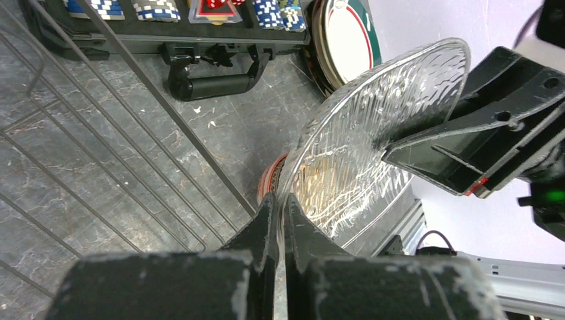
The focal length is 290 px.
[request] distance from camera to point (447, 29)? Roughly is fine.
[reply] 28 in.
[request] the depth at point (391, 41)? Roughly is fine.
[reply] 31 in.
[request] Camera-to-point (203, 117) range? Roughly is fine.
[reply] 14 in.
[request] Depth of point (351, 62) from the viewer? Roughly is fine.
[reply] 22 in.
[request] Range to point (188, 39)? Roughly is fine.
[reply] 11 in.
[request] Tell me the distance from the viewpoint to point (310, 181). Roughly is fine.
[reply] 6 in.
